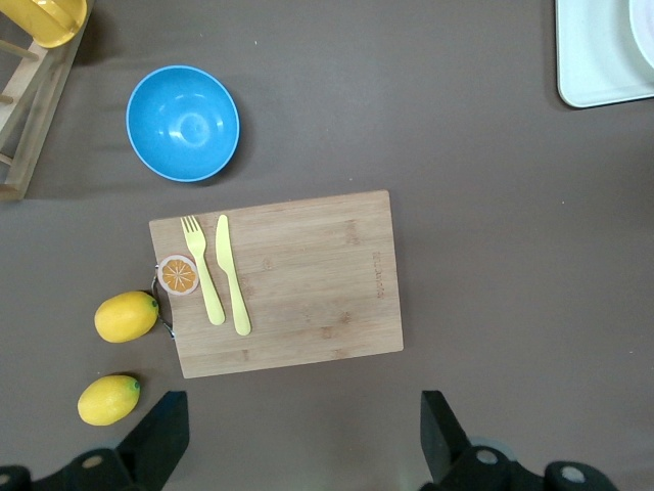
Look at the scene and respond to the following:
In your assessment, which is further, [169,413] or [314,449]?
[314,449]

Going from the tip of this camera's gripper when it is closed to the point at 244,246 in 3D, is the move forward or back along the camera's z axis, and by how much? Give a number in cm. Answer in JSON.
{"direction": "forward", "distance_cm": 38.2}

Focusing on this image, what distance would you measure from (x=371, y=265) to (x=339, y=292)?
0.059m

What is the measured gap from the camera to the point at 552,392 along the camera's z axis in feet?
2.038

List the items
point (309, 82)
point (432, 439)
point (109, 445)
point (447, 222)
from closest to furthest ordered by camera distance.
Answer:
point (432, 439), point (309, 82), point (447, 222), point (109, 445)

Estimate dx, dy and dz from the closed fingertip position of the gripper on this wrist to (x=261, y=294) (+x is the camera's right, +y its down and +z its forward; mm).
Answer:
(-87, 0, 396)

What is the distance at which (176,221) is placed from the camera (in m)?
0.536

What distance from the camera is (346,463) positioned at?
63.4 cm

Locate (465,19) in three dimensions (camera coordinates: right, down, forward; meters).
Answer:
(0.177, -0.300, 0.513)

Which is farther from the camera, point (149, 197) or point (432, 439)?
point (149, 197)

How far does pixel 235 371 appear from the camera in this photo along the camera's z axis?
58.4 centimetres

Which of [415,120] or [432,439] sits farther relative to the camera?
[415,120]

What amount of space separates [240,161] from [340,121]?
0.477 ft

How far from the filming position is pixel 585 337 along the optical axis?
60.5 centimetres

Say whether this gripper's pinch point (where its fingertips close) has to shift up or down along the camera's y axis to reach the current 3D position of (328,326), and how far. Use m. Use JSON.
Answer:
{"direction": "down", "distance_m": 0.049}

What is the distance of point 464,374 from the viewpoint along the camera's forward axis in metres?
0.610

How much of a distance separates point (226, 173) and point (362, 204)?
190mm

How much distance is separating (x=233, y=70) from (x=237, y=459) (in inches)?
22.82

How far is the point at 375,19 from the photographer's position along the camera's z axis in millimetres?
509

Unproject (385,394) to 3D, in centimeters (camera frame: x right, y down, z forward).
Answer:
(8.6, 22.3, 61.2)

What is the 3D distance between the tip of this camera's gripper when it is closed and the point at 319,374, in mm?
456

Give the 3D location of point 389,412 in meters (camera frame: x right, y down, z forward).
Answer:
(0.093, 0.255, 0.618)

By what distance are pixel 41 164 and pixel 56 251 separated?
119mm

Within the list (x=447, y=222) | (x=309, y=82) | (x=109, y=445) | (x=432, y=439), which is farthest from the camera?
(x=109, y=445)

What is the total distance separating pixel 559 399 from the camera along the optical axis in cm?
62.4

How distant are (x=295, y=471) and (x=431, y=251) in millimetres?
412

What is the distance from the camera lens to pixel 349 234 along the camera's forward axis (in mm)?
549
